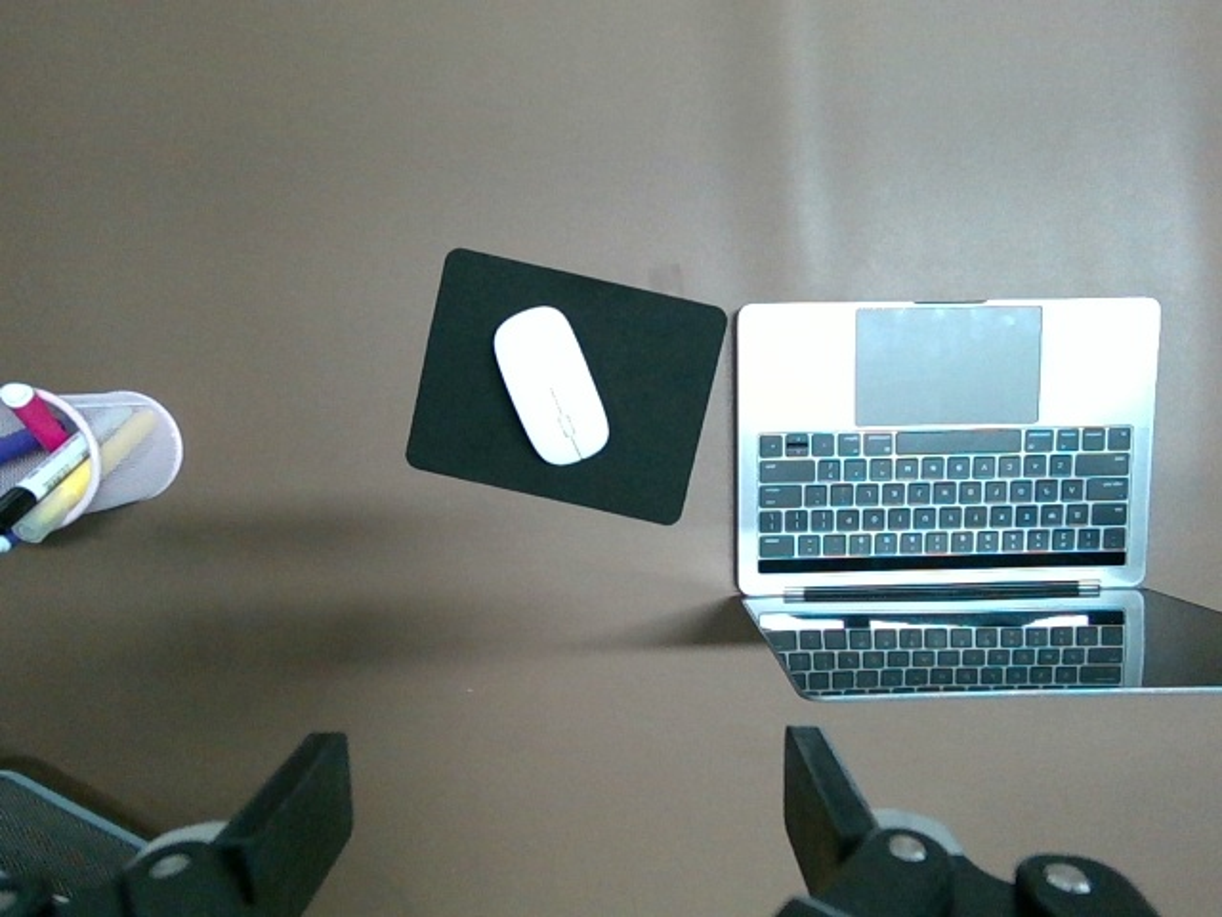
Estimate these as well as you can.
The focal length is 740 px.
Estimate the silver-grey laptop at (944, 457)'s real width, not how big it looks in the image. Answer in centimetres. A rough figure will do.
30 cm
